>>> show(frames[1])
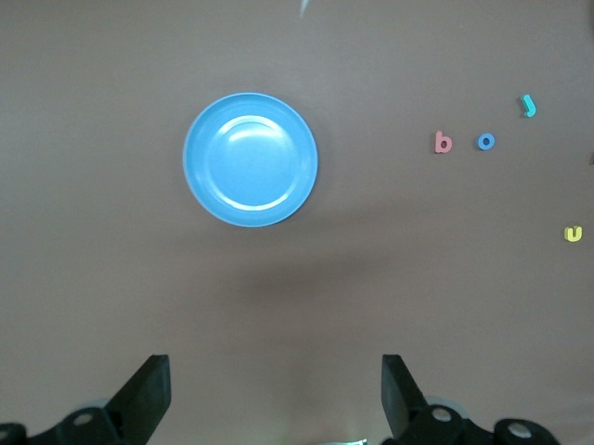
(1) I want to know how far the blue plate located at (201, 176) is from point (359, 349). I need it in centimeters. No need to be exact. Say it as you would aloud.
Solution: Forty centimetres.
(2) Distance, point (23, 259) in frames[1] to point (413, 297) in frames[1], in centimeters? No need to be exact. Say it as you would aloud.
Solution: Sixty-five centimetres.
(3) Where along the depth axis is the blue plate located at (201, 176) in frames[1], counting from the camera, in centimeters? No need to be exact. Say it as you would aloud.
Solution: Fifty-four centimetres.
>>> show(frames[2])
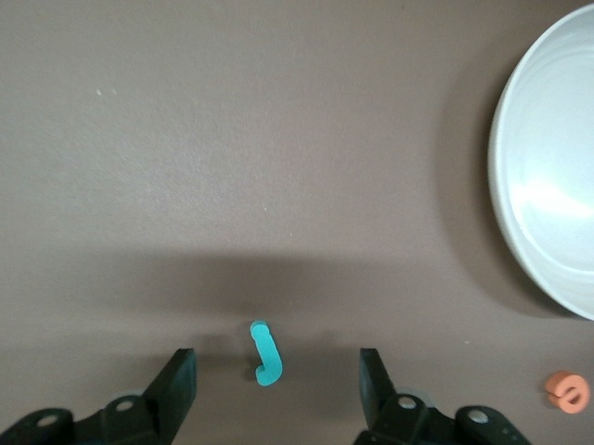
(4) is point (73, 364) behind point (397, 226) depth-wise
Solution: No.
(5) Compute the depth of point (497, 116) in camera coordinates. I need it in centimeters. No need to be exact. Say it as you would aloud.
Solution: Twenty-one centimetres.
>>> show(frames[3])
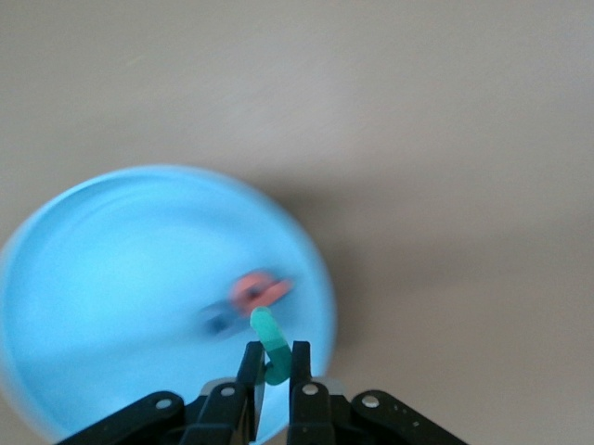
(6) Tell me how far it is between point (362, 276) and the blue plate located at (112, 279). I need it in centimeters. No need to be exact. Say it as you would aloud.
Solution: Sixteen centimetres.
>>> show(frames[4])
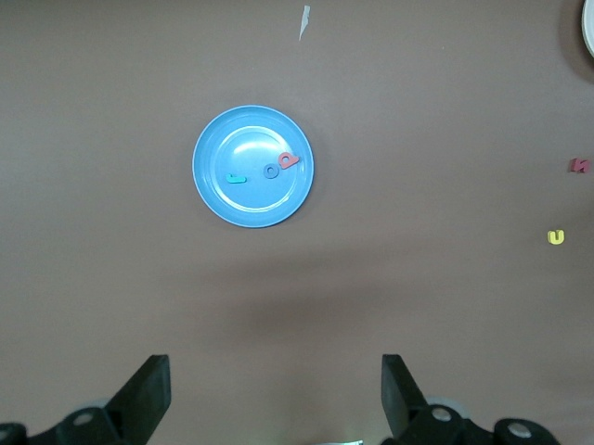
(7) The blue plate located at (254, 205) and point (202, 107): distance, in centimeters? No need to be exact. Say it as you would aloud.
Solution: Eighteen centimetres.
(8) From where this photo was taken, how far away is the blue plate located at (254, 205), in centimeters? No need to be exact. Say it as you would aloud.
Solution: Sixty-one centimetres.
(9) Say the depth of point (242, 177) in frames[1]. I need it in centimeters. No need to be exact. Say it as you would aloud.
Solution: Fifty-five centimetres.
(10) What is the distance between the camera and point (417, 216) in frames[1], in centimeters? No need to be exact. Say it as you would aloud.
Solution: Fifty-eight centimetres.
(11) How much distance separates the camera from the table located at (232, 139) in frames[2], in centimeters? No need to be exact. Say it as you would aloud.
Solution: Twenty centimetres.
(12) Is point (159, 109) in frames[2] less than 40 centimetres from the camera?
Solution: Yes.
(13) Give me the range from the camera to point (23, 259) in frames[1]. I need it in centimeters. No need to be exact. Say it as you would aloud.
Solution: Fifty-eight centimetres.
